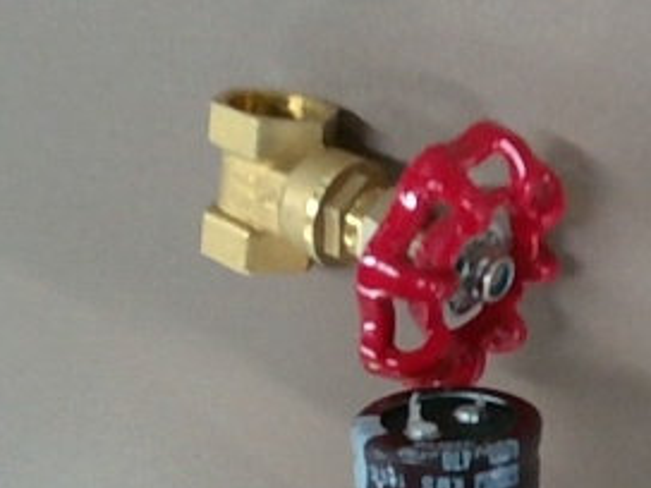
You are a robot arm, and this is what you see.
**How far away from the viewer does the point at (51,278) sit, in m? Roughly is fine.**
The depth is 0.26 metres.

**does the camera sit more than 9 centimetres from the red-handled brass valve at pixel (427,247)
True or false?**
True.

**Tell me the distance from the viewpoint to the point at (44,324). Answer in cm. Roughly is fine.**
Depth: 27 centimetres.

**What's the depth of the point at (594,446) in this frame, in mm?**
The camera is 197 millimetres from the point at (594,446).

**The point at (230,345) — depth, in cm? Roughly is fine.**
24 centimetres.

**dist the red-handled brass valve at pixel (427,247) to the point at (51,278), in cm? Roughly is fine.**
About 14 centimetres apart.

